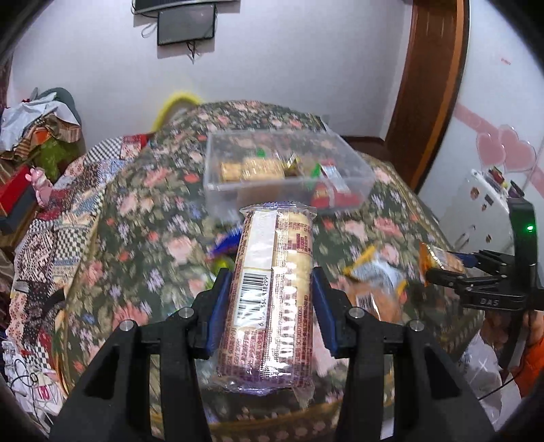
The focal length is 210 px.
Of the spot at pixel <267, 318> and the spot at pixel <177, 73>, the one nearer the lens is the spot at pixel <267, 318>.
The z-distance from the camera to the spot at pixel <218, 127> is 607 mm.
Ranking the spot at pixel <308, 312> and the spot at pixel <411, 244> by depth, the farther comes out as the spot at pixel <411, 244>.
The estimated depth of the spot at pixel <216, 86> from the camera is 1287 mm.
